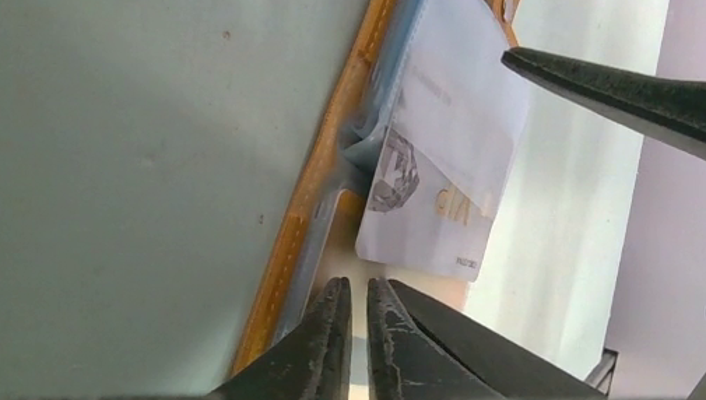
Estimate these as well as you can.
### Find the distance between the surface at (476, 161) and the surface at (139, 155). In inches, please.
Estimated: 4.8 in.

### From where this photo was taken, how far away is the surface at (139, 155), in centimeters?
About 10.7 cm.

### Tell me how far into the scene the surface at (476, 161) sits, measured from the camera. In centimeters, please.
Around 20.1 cm.

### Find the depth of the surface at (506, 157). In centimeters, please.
22.2 cm, roughly.

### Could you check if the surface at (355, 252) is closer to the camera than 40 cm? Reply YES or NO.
YES

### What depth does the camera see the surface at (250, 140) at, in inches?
Approximately 5.1 in.

